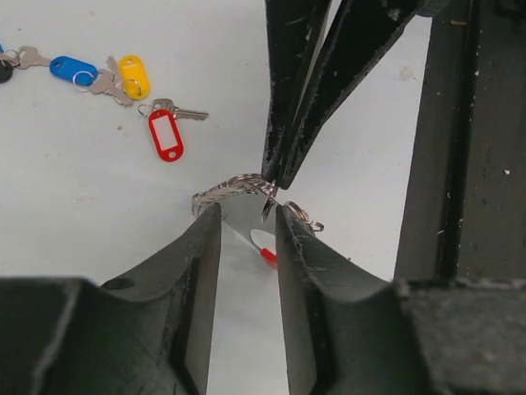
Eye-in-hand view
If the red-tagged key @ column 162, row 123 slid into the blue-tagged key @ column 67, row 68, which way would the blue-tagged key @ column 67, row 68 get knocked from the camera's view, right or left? Left
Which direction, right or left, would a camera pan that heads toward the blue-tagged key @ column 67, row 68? Left
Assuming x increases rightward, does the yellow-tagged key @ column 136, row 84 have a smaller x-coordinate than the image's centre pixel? Yes
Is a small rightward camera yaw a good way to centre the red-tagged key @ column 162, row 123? No
